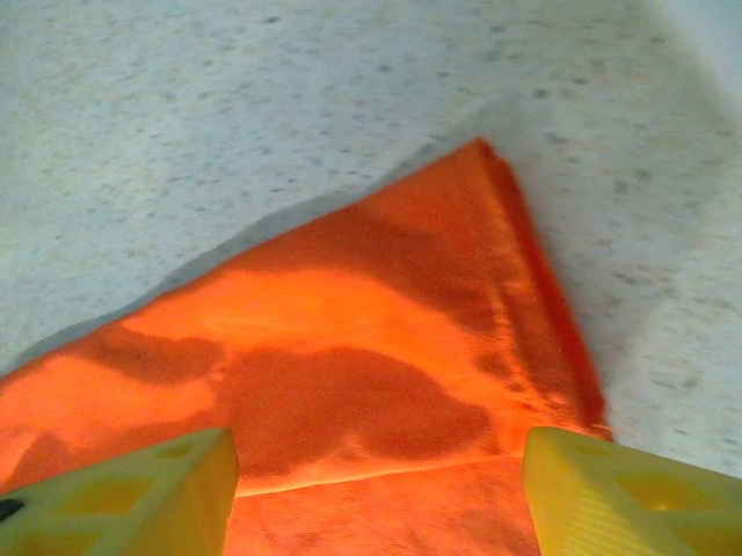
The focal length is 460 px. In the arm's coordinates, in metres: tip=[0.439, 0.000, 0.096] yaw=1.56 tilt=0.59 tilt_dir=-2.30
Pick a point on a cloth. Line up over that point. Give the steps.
Cloth: at (377, 499)
Going straight down, the gripper lands at: (463, 373)
Gap right in the picture ~ -0.043 m
Gap up in the picture ~ -0.066 m
Picture right, in the arm's axes = (cos(yaw), sin(yaw)) = (cos(1.56), sin(1.56)) = (0.011, 1.000)
Picture up, in the arm's axes = (-sin(yaw), cos(yaw)) = (-1.000, 0.011)
Move = gap right * picture right + gap up * picture up = -0.043 * (0.011, 1.000) + (-0.066) * (-1.000, 0.011) = (0.066, -0.044) m
New position = tip + move = (0.439, 0.000) + (0.066, -0.044) = (0.505, -0.044) m
Distance to move = sqrt(0.066**2 + (-0.044)**2) = 0.079 m
Already lined up (within 0.02 m)? 0.079 >= 0.02, so no
